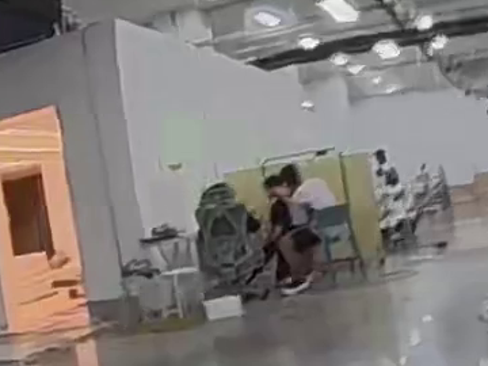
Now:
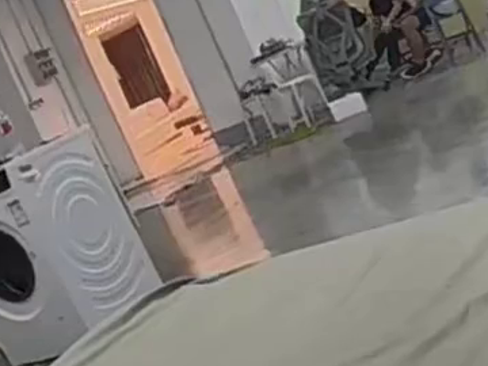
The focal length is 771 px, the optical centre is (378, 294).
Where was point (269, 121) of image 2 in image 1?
[144, 304]
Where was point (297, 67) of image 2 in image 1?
[183, 257]
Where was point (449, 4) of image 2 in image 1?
[341, 229]
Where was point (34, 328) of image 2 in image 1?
out of view
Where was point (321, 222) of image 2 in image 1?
out of view
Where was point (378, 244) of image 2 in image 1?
out of view
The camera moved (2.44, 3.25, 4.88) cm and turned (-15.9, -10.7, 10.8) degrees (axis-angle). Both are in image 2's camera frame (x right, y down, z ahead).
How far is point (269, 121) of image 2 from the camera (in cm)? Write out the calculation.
Same point in image 1: (144, 304)
Lens distortion: too large to triangulate
Depth ≈ 713.2 cm
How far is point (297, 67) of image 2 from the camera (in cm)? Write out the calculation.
Same point in image 1: (183, 257)
Lens distortion: too large to triangulate
Depth ≈ 733.1 cm
